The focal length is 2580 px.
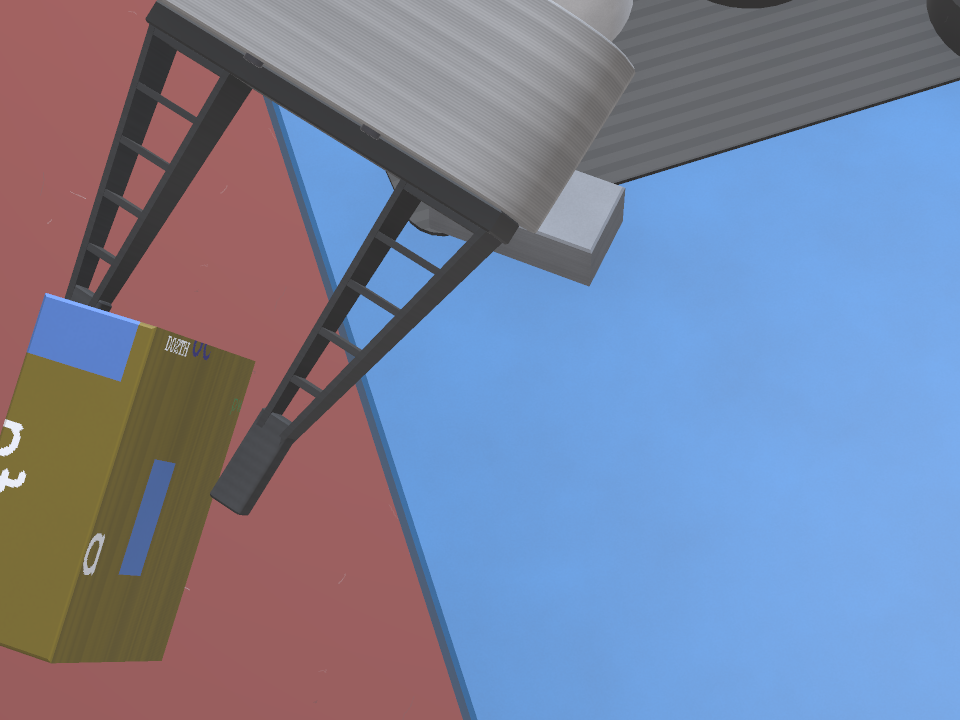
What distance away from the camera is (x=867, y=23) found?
1119 mm

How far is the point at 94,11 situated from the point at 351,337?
3.047ft

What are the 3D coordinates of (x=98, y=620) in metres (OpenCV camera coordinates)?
(-0.090, 0.061, 0.607)

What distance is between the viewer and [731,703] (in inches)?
37.38

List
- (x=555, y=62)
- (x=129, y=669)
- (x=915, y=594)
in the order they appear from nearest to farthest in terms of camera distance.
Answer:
1. (x=555, y=62)
2. (x=915, y=594)
3. (x=129, y=669)

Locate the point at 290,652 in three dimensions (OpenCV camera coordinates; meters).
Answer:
(-0.119, 0.184, 1.621)

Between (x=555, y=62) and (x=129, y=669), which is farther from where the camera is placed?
(x=129, y=669)

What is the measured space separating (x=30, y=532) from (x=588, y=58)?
168 millimetres

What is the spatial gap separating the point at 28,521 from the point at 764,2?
60.9 centimetres

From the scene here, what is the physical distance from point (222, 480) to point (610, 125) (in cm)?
50.4

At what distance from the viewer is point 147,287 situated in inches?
69.66

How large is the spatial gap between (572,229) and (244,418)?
716mm

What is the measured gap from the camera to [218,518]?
1.67 metres

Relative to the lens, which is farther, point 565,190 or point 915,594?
point 565,190

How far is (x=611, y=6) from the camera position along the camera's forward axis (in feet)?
3.58

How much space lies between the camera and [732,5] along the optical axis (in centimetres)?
112.3

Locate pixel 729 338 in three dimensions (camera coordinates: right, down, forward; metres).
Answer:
(0.100, -0.009, 1.035)

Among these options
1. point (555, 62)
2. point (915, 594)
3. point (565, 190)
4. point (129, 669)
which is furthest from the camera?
point (129, 669)

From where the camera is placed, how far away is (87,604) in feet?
1.96

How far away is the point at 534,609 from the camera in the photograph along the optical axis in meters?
0.97

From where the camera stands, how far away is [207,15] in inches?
23.77

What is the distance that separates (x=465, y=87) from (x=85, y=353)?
0.11 m
